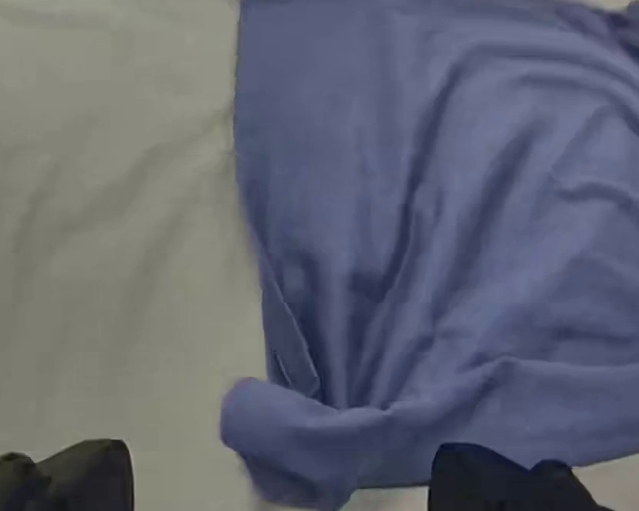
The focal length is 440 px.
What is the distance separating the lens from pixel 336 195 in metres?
0.252

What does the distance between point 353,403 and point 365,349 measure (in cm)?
2.8

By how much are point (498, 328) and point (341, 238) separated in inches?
3.83

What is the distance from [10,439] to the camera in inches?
6.49

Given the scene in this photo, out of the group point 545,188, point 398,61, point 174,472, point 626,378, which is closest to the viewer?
point 174,472

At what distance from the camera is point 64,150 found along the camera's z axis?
25.8cm

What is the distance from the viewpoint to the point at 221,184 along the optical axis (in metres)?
0.251

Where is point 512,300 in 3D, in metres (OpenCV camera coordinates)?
(0.105, 0.024, 0.226)

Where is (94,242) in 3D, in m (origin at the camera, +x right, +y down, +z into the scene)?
(-0.126, -0.007, 0.225)

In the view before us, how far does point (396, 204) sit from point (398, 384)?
103 mm

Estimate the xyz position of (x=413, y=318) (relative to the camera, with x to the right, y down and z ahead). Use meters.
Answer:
(0.048, 0.032, 0.219)

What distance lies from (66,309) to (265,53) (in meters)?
0.237

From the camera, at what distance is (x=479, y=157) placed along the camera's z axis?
27.5 cm

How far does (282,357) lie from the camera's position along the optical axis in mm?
204

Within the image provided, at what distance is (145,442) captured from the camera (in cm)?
17.6

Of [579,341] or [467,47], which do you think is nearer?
[579,341]

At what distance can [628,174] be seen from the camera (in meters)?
0.281

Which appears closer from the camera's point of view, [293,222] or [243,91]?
[293,222]

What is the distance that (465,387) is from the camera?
197 millimetres

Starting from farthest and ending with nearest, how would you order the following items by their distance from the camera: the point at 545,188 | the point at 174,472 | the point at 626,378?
1. the point at 545,188
2. the point at 626,378
3. the point at 174,472

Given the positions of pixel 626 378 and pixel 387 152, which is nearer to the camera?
pixel 626 378

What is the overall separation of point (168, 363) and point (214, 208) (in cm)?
9.2

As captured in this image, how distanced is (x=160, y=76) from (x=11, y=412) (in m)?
0.253
